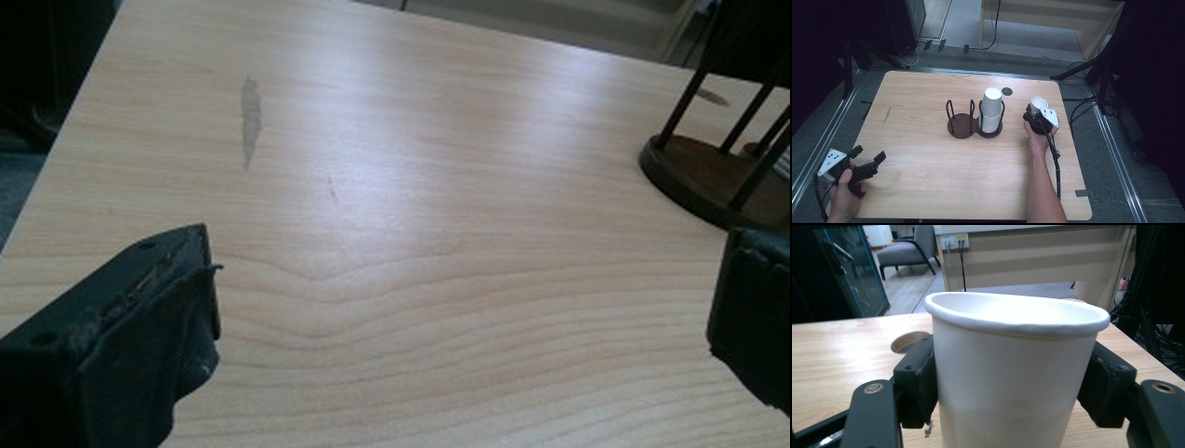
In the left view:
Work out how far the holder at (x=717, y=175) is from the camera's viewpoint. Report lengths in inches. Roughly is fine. Roughly 12 inches
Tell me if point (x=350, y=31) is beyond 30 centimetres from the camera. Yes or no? Yes
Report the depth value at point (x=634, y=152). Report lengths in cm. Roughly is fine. Roughly 34 centimetres
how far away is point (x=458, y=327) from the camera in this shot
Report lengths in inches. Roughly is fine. Roughly 7 inches
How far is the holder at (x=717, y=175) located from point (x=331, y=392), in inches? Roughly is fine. Roughly 12 inches
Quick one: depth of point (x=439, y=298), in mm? Roughly 182 millimetres
